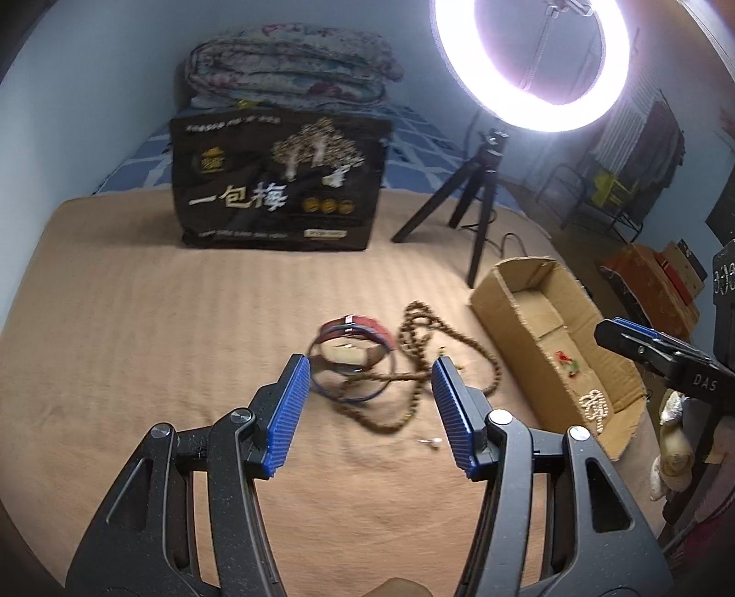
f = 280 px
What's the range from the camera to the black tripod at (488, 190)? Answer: 31.5cm.
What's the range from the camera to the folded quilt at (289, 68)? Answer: 69.8cm.
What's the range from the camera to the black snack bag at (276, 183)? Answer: 28.4cm.
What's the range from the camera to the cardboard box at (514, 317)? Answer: 26.0cm.
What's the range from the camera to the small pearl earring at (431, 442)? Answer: 21.4cm.
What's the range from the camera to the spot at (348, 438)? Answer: 20.4cm.
